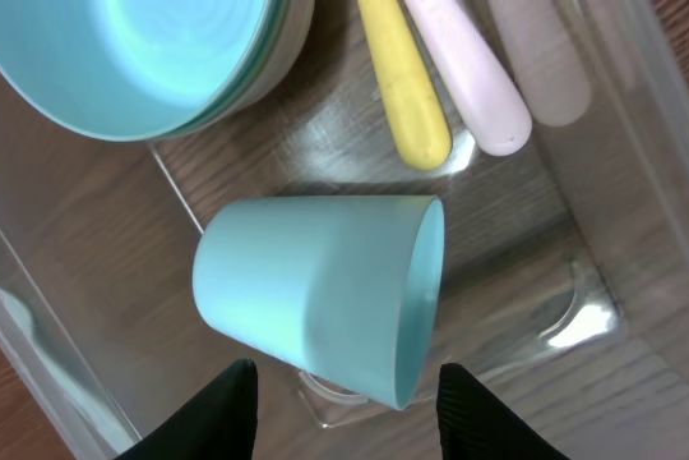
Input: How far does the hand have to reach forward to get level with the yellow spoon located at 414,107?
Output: Still 99 mm.
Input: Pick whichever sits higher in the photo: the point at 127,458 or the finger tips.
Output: The finger tips are higher in the photo.
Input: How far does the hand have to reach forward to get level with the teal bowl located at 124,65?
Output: Still 123 mm.
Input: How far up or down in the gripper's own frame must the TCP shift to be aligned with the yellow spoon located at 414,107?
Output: Move the gripper 44 mm up.
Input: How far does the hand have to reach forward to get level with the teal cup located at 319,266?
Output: Still 43 mm.
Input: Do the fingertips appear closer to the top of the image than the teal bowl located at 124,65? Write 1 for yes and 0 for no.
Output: 0.
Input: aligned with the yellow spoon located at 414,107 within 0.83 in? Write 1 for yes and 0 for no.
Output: 0
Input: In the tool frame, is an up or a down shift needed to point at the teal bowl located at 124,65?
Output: Go up.
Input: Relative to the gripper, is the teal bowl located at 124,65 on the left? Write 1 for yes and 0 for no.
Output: 1
